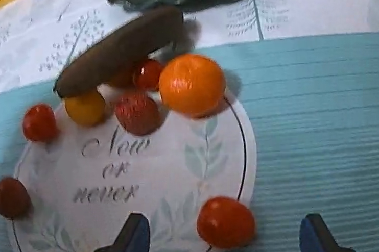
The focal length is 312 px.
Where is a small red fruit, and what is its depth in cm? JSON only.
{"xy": [226, 222], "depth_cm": 15.3}
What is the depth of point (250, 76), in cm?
23.9
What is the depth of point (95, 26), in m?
0.34
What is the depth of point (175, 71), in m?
0.20
